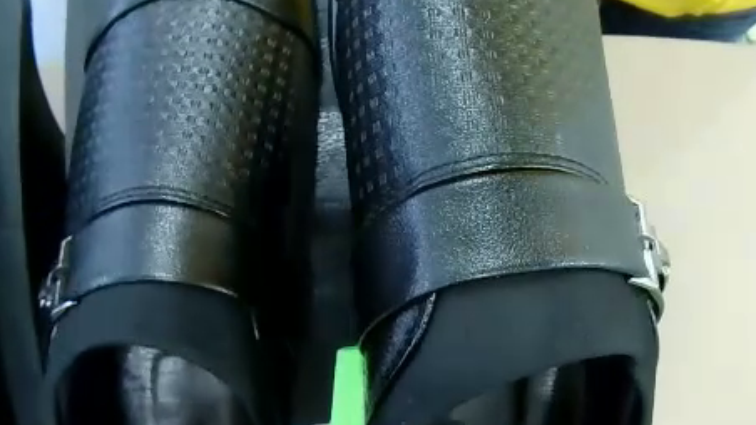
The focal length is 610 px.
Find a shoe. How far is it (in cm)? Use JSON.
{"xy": [507, 323], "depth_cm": 10.6}
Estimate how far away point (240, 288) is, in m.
0.153
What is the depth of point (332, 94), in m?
0.231
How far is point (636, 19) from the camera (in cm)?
42.9
